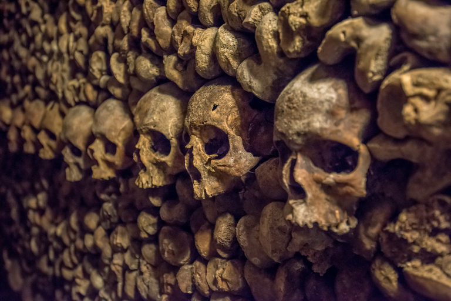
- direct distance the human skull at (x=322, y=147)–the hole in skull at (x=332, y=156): 0.6 inches.
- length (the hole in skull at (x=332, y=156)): 1.9 inches.
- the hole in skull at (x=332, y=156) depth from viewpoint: 18.4 inches.
